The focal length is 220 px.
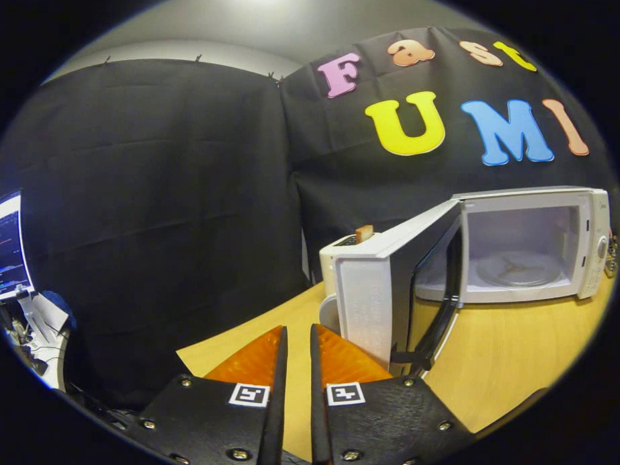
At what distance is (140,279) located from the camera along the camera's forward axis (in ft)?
1.902

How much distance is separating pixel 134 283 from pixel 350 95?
1.265m

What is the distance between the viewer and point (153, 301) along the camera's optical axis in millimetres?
604

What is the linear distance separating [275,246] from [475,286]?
0.820 meters

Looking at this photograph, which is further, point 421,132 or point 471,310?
point 421,132

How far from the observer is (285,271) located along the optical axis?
1.025 m

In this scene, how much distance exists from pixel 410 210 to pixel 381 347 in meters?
0.791

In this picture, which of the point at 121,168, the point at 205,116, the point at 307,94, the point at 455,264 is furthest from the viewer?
the point at 307,94

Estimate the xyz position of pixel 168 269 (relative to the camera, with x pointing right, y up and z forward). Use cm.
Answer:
(-50.7, -14.6, 66.2)

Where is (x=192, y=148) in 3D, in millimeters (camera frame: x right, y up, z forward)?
(-463, 391, 731)

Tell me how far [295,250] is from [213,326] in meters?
0.559

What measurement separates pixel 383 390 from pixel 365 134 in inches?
38.81

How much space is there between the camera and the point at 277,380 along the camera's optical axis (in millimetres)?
74

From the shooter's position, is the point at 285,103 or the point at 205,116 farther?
the point at 285,103

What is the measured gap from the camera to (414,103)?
671 millimetres

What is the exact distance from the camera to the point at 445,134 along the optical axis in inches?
24.92

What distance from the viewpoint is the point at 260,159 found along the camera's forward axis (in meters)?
0.956

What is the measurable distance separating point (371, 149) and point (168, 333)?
117.6 cm

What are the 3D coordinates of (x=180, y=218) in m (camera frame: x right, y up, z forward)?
(-0.472, 0.063, 0.705)

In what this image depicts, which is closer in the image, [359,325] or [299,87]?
[359,325]

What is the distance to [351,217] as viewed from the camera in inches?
38.11

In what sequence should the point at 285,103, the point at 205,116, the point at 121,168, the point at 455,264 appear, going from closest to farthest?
the point at 455,264, the point at 121,168, the point at 205,116, the point at 285,103

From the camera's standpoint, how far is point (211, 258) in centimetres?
78.5
